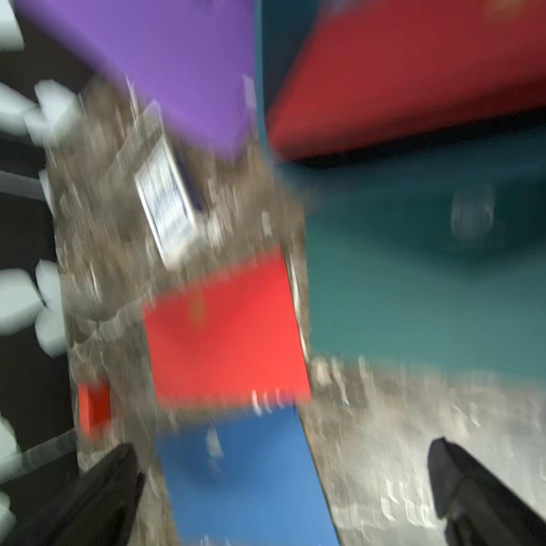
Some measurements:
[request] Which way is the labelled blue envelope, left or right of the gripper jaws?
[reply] It's left for the labelled blue envelope.
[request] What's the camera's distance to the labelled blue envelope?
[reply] 285 millimeters from the camera.
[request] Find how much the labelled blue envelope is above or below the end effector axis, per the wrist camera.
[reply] 206 millimeters down in the tool frame.
